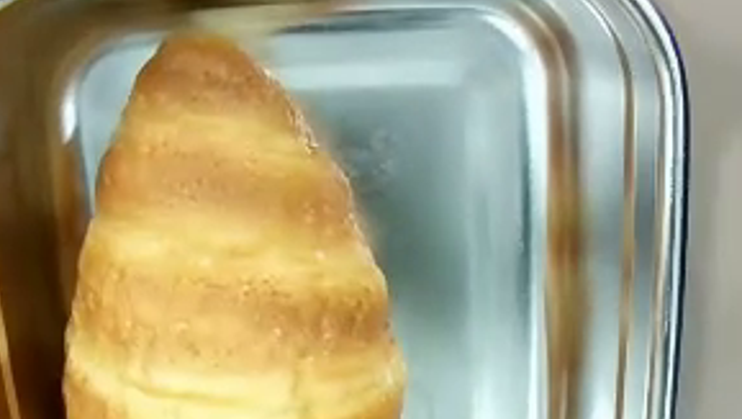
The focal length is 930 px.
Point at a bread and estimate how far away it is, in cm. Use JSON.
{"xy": [232, 361], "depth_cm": 16.2}
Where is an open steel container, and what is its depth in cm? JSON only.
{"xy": [648, 219], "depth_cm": 15.2}
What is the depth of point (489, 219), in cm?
20.0
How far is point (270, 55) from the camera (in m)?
0.19
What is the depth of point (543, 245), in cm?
19.6
